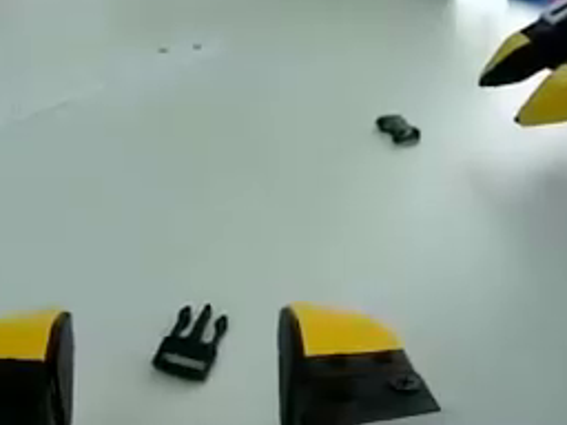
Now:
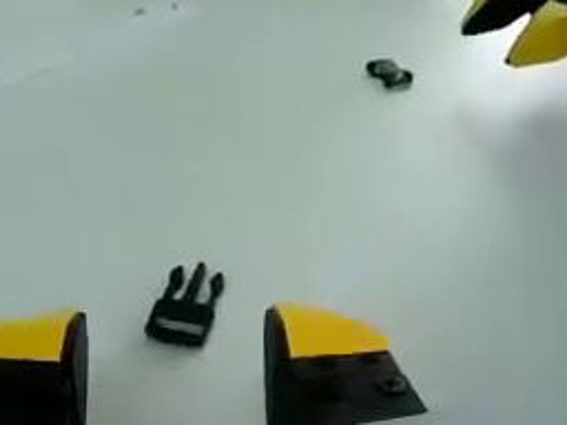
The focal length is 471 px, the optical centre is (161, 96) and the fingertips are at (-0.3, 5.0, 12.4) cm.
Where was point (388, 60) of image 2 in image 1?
[399, 116]
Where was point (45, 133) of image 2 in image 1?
[65, 166]
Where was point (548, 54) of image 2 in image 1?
[558, 115]
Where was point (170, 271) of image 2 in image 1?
[178, 311]
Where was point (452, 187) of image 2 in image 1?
[462, 235]
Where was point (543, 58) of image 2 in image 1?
[553, 119]
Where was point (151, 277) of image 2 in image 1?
[160, 316]
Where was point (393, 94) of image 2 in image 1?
[401, 149]
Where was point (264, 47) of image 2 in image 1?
[282, 93]
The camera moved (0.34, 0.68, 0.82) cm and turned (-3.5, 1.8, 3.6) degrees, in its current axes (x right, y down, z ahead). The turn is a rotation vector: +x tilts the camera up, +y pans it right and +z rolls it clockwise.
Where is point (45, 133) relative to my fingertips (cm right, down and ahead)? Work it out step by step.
Same point in image 1: (65, 166)
Lens distortion: small
Corrected for the turn = (65, 166) rotated by (3.5, -1.8, -3.6) degrees = (54, 144)
Disparity in y = 144 - 133 = 11 px
Pixels from centre = 144 - 96 = 48 px
Depth = (focal length * move down - pixels from centre * move ahead) / disparity = (471 * 0.68 - 48 * 0.82) / 11 = (320.28 - 39.36) / 11 = 280.92 / 11 = 25.5 cm
Right of the camera: about -6.5 cm
Down from the camera: about 2.1 cm
From the fingertips = (right, down, depth) - fingertips = (-6.5, 2.1, 25.5) - (-0.3, 5.0, 12.4) = (-6.2, -2.9, 13.1) cm
Between the fingers? no
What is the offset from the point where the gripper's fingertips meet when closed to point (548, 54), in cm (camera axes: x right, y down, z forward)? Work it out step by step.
Same point in image 1: (558, 115)
Lens distortion: too large to triangulate
Depth: about 18.5 cm
Right of the camera: about 20.4 cm
Down from the camera: about -2.2 cm
From the fingertips = (right, down, depth) - fingertips = (20.4, -2.2, 18.5) - (-0.3, 5.0, 12.4) = (20.7, -7.2, 6.1) cm
Between the fingers? no
